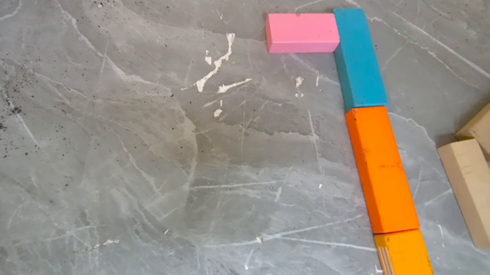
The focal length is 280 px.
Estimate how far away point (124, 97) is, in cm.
21.6
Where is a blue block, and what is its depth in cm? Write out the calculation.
Position in the image: (360, 57)
Endpoints: (345, 8), (367, 107)
Apparent span = √((367 - 345)² + (107 - 8)²) = 101 px
Real span ≈ 8.9 cm
Distance = focal length × real span / apparent span = 280 × 8.9 / 101 = 24.7 cm
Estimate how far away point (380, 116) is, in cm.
21.9
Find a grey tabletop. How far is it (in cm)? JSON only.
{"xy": [54, 118], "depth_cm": 20.5}
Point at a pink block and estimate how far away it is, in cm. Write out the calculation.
Position in the image: (302, 31)
Endpoints: (266, 33), (338, 33)
Apparent span = 338 - 266 = 72 px
Real span ≈ 6.3 cm
Distance = focal length × real span / apparent span = 280 × 6.3 / 72 = 24.5 cm
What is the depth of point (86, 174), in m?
0.20
